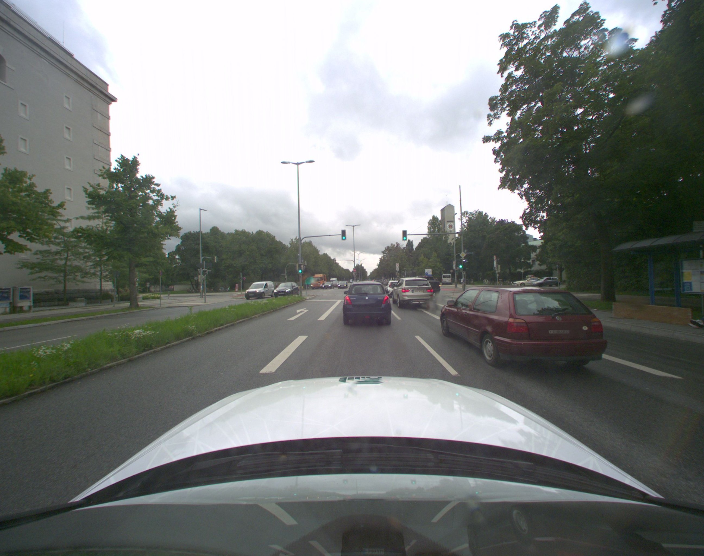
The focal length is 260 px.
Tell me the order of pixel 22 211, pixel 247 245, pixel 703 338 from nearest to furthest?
pixel 703 338 → pixel 22 211 → pixel 247 245

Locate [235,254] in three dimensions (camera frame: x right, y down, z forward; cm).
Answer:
(-2939, -521, 6347)

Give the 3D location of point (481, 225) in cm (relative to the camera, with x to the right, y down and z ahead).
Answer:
(2859, -1151, 6020)

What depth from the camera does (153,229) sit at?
1759 centimetres

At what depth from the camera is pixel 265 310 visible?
12.6 metres

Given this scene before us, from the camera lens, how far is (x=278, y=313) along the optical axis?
12.8 meters

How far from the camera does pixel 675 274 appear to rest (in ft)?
28.0

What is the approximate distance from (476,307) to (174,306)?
2311 cm

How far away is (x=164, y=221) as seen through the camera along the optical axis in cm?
2083

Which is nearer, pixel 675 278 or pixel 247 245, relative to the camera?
pixel 675 278

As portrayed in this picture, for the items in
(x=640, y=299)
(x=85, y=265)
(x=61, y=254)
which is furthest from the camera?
(x=85, y=265)

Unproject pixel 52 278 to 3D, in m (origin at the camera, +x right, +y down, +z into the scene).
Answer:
(-22.98, 0.17, 19.90)

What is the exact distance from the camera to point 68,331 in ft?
33.5

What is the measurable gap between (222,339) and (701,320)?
1287cm

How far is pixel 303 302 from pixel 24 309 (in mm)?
17390

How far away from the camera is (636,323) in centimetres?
765

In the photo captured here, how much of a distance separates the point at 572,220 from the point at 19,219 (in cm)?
2902

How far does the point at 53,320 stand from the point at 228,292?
1689 inches

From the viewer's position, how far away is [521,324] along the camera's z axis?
4025 mm

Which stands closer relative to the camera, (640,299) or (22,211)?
(22,211)

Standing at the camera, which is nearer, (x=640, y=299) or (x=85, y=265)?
(x=640, y=299)

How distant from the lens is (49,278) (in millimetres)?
19802

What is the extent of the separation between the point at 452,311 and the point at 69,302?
32563mm
